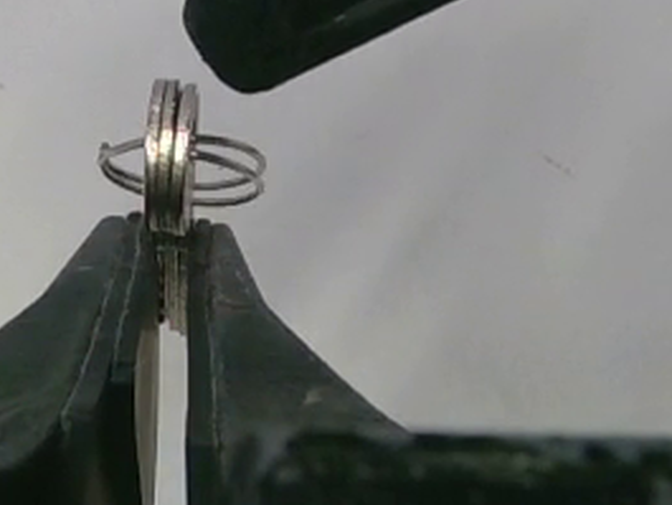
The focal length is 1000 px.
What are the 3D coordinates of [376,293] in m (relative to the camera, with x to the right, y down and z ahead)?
(0.011, 0.011, 0.306)

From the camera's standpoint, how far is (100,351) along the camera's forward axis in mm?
92

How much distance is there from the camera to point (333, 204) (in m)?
0.323

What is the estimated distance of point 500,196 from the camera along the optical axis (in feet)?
1.105

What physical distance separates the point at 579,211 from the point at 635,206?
0.020m

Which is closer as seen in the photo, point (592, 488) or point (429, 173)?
point (592, 488)

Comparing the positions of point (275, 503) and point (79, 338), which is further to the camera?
point (79, 338)

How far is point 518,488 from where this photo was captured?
0.115 ft

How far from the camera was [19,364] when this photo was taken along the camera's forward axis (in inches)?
3.45

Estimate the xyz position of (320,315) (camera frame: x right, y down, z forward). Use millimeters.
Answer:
(-5, 18, 298)

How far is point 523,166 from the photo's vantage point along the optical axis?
0.346 m

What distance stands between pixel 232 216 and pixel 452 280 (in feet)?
0.231

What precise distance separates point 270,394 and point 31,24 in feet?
0.995

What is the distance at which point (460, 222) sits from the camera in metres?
0.327

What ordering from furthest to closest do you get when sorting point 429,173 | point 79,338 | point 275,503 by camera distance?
point 429,173
point 79,338
point 275,503

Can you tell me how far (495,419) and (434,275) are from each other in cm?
4.8

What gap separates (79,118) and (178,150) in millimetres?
215

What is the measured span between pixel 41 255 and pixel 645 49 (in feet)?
0.799

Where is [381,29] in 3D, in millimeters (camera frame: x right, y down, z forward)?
(5, -24, 105)

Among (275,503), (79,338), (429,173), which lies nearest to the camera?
(275,503)

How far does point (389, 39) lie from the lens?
0.376 metres

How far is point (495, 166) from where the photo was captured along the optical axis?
0.344 m
